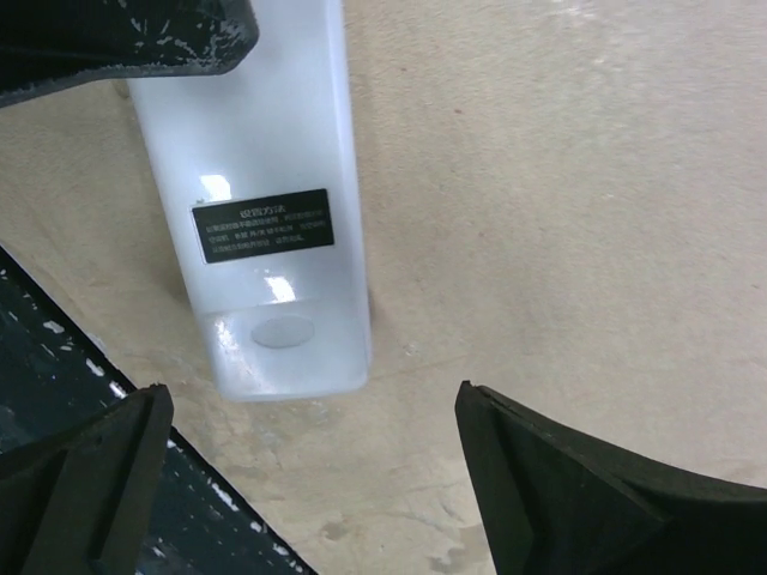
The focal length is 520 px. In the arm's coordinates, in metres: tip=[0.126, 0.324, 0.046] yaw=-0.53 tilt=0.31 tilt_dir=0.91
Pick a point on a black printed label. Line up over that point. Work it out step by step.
Black printed label: pixel (275, 224)
Spot straight below the gripper: (313, 352)
Gap right in the image ≈ -0.010 m
Gap up in the image ≈ 0.042 m
Image right, in the arm's axes = (cos(yaw), sin(yaw)) = (cos(-0.53), sin(-0.53)) = (0.863, -0.506)
Image up, in the arm's axes = (-sin(yaw), cos(yaw)) = (0.506, 0.863)
Move = gap right × image right + gap up × image up = -0.010 × (0.863, -0.506) + 0.042 × (0.506, 0.863) = (0.013, 0.041) m
Target = tip + move = (0.126, 0.324) + (0.013, 0.041) = (0.139, 0.365) m
Length of the move = √(0.013² + 0.041²) = 0.043 m
Lined up to begin with (within 0.02 m)? 0.043 ≥ 0.02, so no
